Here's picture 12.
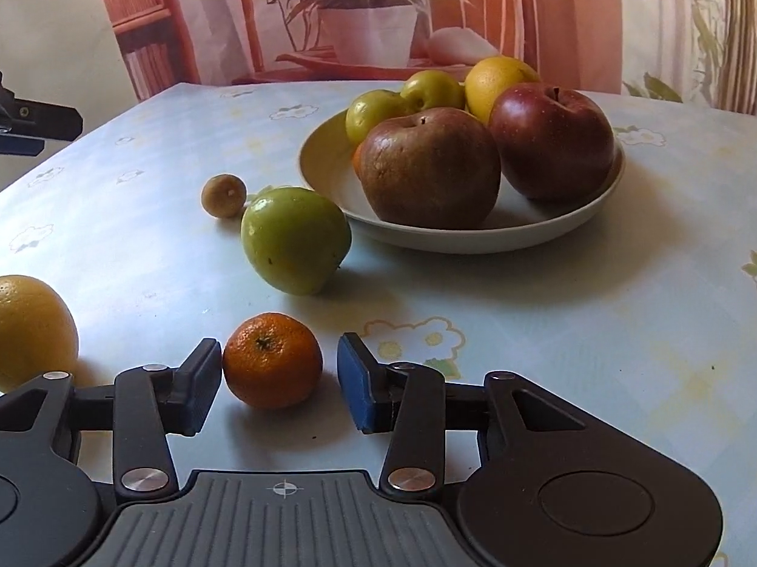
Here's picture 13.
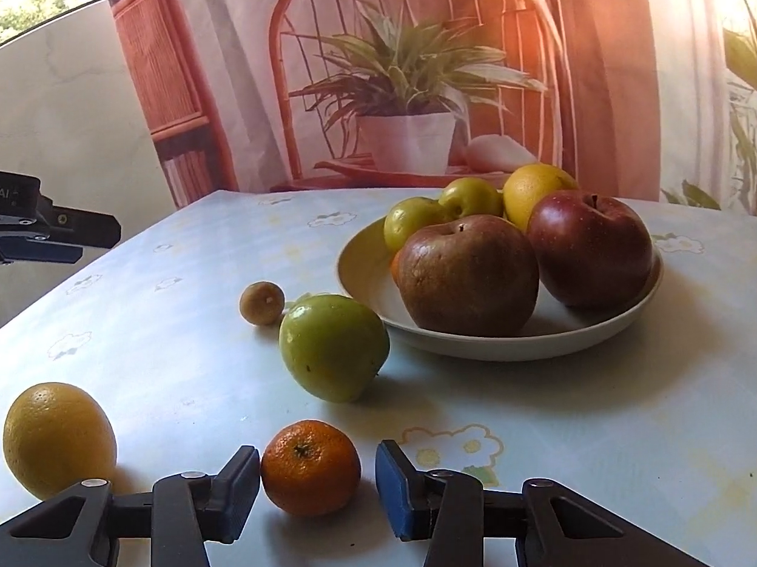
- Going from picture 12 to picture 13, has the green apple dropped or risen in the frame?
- dropped
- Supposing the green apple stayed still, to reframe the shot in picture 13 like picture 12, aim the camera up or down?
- down
